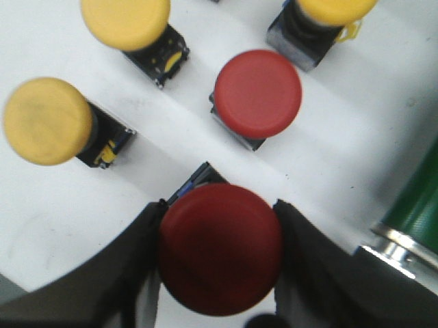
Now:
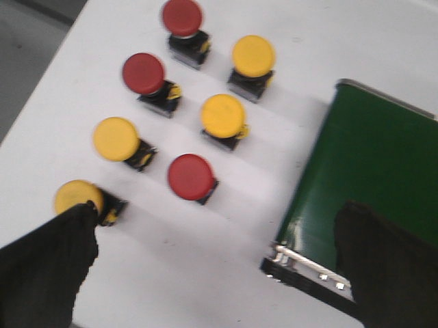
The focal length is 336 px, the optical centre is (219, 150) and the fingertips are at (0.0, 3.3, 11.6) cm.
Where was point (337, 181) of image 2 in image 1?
out of view
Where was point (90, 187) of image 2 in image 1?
[72, 94]
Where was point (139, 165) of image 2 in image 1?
[161, 72]
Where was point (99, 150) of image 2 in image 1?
[93, 26]
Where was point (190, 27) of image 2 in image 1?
out of view
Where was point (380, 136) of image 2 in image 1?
out of view
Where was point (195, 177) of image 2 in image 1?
[269, 92]
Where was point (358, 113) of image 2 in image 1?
out of view
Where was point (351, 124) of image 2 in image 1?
out of view
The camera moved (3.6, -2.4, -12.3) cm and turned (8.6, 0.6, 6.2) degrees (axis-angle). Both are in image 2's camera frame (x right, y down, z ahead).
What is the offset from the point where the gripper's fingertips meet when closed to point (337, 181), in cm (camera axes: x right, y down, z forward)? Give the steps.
In image 1: out of view, so can't triangulate
Depth by eye ≈ 27.3 cm
Right of the camera = (x - centre x) * depth / focal length = (337 - 219) * 27.3 / 336 = 9.6 cm
Down from the camera = (y - centre y) * depth / focal length = (181 - 150) * 27.3 / 336 = 2.5 cm
From the fingertips = (right, down, depth) - fingertips = (9.6, 2.5, 27.3) - (0.0, 3.3, 11.6) = (9.6, -0.8, 15.7) cm
Would closing now pinch that exact spot? no
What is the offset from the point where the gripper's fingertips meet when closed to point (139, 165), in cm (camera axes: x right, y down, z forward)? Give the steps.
In image 1: (161, 72)
Lens distortion: small
Corrected for the turn = (161, 72) rotated by (-8.6, -0.6, -6.2) degrees = (153, 130)
Shift in y = 130 - 165 = -35 px
Pixels from centre = 130 - 150 = -20 px
Depth = (focal length * move down - pixels from centre * move ahead) / shift = (336 * (-2.4) - (-20) * (-12.3)) / (-35) = (-806.4 - 246) / (-35) = -1052.4 / (-35) = 30.1 cm
Right of the camera = (x - centre x) * depth / focal length = (139 - 219) * 30.1 / 336 = -7.2 cm
Down from the camera = (y - centre y) * depth / focal length = (165 - 150) * 30.1 / 336 = 1.3 cm
From the fingertips = (right, down, depth) - fingertips = (-7.2, 1.3, 30.1) - (0.0, 3.3, 11.6) = (-7.2, -2.0, 18.5) cm
Would closing now pinch that exact spot? no
